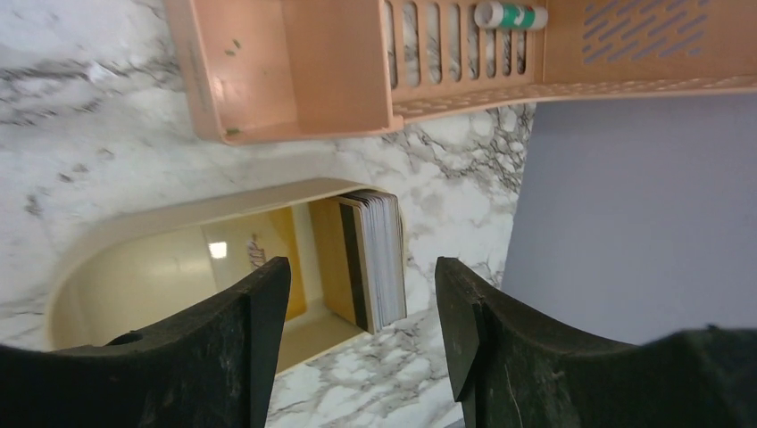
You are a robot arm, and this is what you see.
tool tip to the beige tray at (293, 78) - 13.7cm
